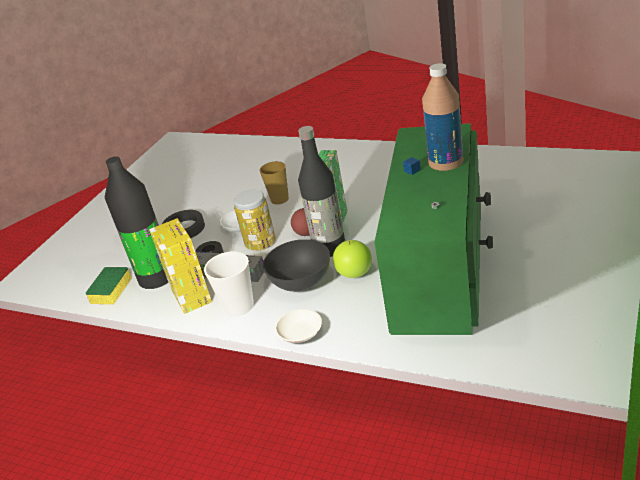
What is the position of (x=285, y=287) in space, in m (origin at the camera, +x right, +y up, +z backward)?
(-0.071, -0.098, -1.534)

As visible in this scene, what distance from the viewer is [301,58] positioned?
15.971 ft

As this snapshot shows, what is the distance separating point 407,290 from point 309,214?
350 mm

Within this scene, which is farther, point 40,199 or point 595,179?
point 40,199

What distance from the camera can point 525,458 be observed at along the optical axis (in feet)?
7.40

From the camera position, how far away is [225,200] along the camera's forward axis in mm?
1946

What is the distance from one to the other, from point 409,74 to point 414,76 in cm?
5.2

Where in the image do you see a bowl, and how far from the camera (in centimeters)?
(298, 325), 148.2 centimeters

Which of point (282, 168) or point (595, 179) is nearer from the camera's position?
point (595, 179)

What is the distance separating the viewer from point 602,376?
124.7cm

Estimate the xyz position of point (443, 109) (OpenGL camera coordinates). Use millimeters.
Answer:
(230, 243, -1381)

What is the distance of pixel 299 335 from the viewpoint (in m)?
1.46

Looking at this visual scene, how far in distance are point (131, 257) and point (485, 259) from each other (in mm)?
767

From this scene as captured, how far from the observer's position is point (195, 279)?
1.55m

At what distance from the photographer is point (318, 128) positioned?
434.4 centimetres

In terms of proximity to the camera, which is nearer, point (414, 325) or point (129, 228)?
point (414, 325)

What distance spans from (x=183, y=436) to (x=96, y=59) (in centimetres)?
231.0

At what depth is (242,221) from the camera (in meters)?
1.68
